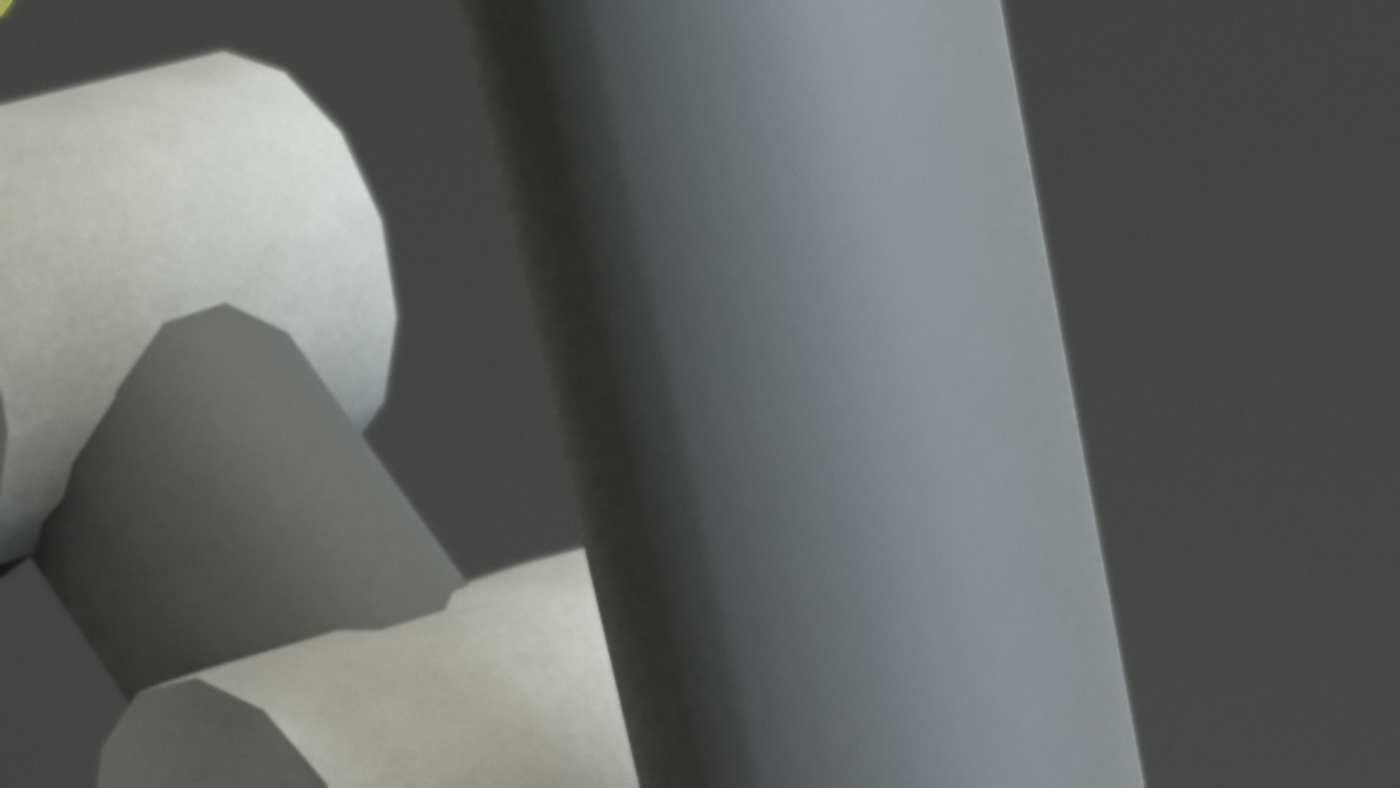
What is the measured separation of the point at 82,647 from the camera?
5.109 ft

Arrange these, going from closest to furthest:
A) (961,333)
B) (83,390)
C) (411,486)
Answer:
(961,333), (83,390), (411,486)

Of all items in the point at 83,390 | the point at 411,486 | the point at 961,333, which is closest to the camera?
the point at 961,333

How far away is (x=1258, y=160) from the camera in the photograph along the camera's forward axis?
1992mm

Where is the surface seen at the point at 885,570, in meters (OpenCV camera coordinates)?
(0.028, 0.026, 0.814)

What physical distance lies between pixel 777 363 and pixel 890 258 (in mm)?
23

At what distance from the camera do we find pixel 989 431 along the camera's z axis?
32.04 inches

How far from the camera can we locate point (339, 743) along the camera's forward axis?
0.96 m

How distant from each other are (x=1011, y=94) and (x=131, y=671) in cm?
27.2

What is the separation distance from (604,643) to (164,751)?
0.08m

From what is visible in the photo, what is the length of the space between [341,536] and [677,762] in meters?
0.18

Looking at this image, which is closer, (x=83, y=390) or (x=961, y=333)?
(x=961, y=333)

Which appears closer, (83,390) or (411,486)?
(83,390)

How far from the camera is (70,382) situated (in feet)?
3.31

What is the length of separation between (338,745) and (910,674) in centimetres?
16.8

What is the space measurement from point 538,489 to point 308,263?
63.6cm

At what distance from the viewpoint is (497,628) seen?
994 millimetres

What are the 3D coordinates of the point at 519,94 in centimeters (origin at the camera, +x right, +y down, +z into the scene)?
(-2.6, -4.4, 79.4)

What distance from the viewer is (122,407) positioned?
1.01 metres

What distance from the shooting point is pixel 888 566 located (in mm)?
813

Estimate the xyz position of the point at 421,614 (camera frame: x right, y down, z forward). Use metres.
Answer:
(-0.051, 0.040, 1.000)

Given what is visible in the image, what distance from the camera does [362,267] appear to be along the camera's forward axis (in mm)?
1052
